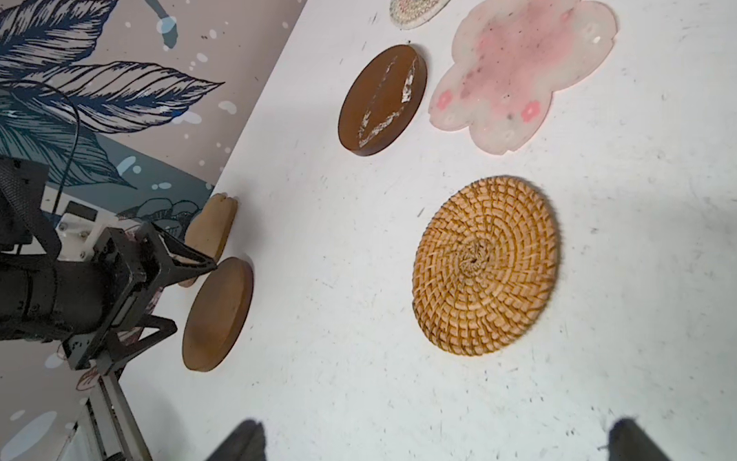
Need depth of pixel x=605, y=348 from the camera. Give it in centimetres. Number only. 21.4
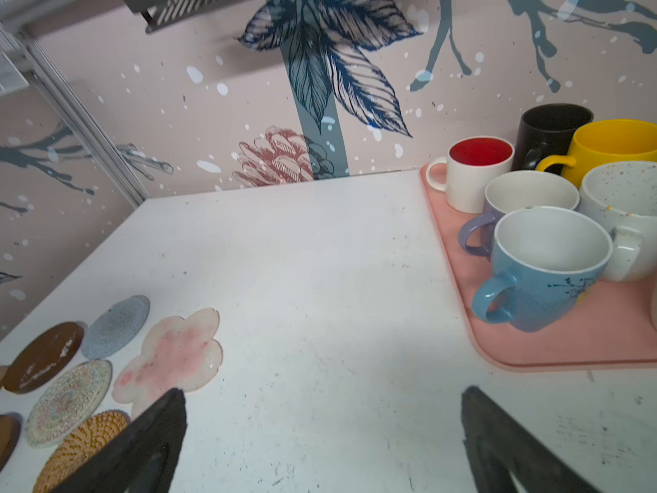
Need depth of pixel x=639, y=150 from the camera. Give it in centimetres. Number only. 32.7
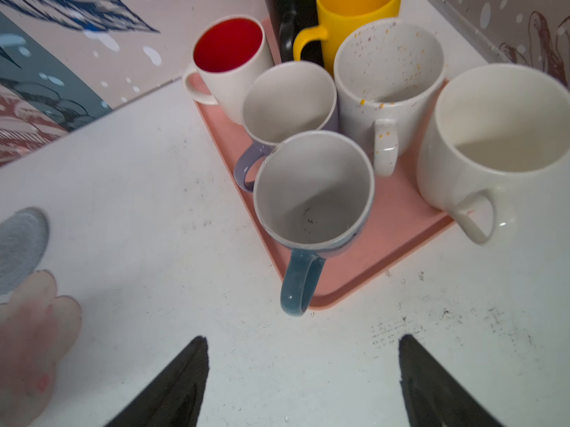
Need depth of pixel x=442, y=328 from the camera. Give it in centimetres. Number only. 20.2
